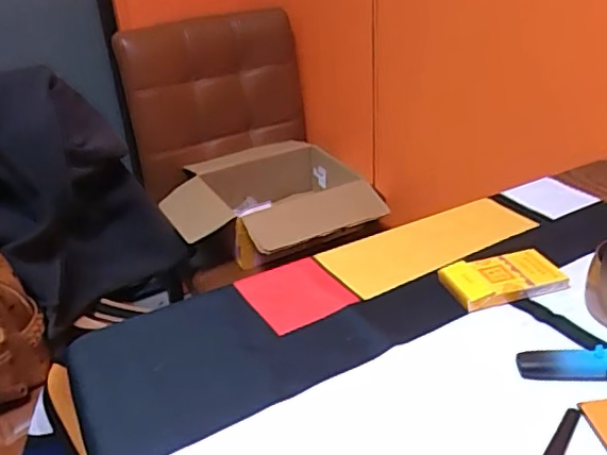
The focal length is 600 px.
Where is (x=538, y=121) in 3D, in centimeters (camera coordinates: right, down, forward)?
(70.8, -31.9, 180.6)

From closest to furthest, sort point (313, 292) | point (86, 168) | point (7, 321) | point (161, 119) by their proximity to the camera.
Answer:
point (313, 292), point (7, 321), point (86, 168), point (161, 119)

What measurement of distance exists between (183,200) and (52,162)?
299 mm

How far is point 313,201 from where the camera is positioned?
113.7 cm

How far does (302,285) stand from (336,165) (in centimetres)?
82.6

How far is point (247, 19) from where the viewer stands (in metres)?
1.37

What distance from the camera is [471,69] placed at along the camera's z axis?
1618mm

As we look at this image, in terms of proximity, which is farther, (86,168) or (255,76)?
(255,76)

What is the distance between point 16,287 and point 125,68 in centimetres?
58.8

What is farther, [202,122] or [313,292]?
[202,122]

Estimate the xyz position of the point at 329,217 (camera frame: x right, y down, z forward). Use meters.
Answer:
(0.046, -0.018, 1.079)

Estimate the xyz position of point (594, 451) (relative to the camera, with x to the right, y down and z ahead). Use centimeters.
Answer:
(18.9, 14.5, 38.8)

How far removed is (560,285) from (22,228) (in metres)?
0.74

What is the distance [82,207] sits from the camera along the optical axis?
41.00 inches

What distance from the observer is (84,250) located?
1.06 m

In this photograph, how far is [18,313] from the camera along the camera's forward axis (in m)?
0.86

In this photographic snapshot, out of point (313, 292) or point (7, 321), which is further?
point (7, 321)

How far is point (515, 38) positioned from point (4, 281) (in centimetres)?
128.9

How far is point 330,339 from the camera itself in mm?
511

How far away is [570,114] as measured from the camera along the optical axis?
5.757 feet

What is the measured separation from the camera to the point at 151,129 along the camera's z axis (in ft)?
4.28

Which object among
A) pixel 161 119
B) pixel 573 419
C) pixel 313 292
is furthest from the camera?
pixel 161 119

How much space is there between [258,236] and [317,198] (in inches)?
5.91
